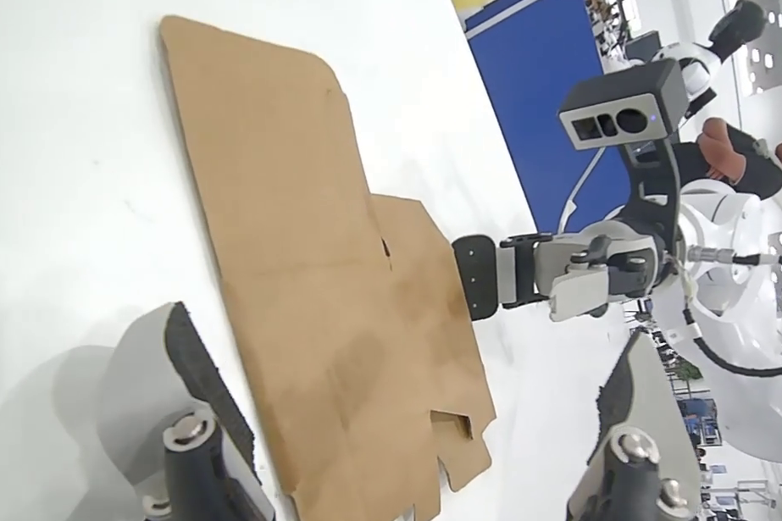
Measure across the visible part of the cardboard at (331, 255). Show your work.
True span ≈ 22.9 cm
Edges: (269, 44), (406, 510)
Apparent span = √((406 − 269)² + (510 − 44)²) = 486 px
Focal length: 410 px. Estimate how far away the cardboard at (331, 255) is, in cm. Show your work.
Depth = focal length × true span ÷ apparent span = 410 × 22.9 ÷ 486 = 19.3 cm
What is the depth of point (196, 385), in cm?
8.2
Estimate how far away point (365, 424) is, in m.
0.187
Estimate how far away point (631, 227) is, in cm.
28.8
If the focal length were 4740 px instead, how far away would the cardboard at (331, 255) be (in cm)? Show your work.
Depth = focal length × true span ÷ apparent span = 4740 × 22.9 ÷ 486 = 223.3 cm
